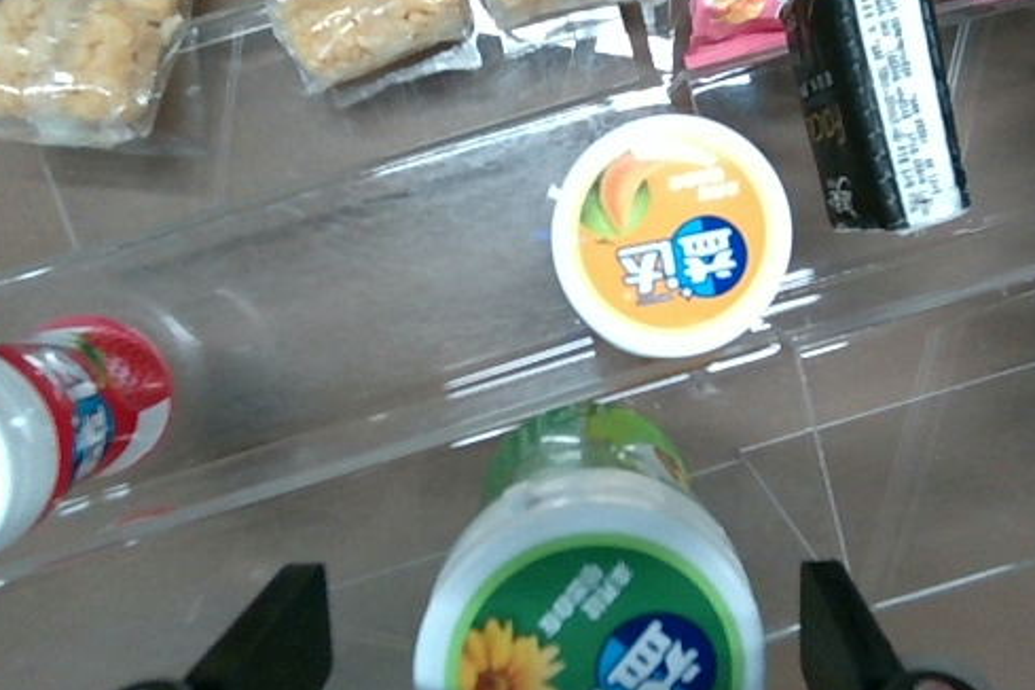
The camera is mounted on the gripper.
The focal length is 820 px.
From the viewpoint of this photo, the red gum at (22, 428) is 18.3 centimeters away.
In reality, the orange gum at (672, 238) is 5.4 centimeters wide.
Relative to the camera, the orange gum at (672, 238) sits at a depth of 18.2 centimeters.
